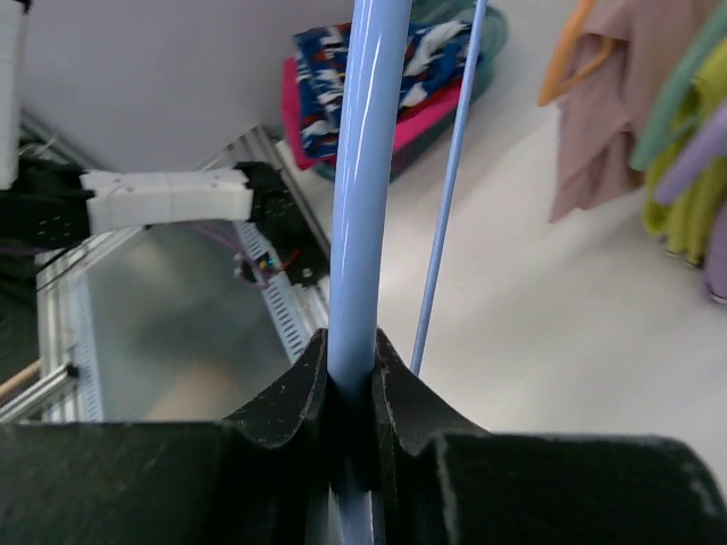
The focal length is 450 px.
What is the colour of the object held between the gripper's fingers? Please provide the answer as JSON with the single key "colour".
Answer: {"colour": "light blue"}
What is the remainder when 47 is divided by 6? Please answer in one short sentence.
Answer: The remainder is 5.
I want to know how far pixel (233, 102) is from the camera. Give it in cm. No need to be exact.
Answer: 85 cm
depth from camera for the point at (324, 85)
Give it in cm. No need to be exact.
Answer: 66 cm
Measure the point at (324, 85) to pixel (431, 338), straight line. Give it in cm. No need to be exact.
Answer: 40 cm
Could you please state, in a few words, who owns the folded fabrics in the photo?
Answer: The photo cannot tell.
I need the actual distance from pixel (233, 102) to pixel (629, 284), not the on-screen one. Give it in cm. No need to be exact.
Answer: 73 cm
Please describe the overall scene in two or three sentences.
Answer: A black gripper in the foreground holds a light blue object close to the camera, above a pale surface. Folded fabrics lie in a pile near the top, and several coloured garments and hangers appear at the right. A white and black robotic arm is visible at the left, near a metal frame.
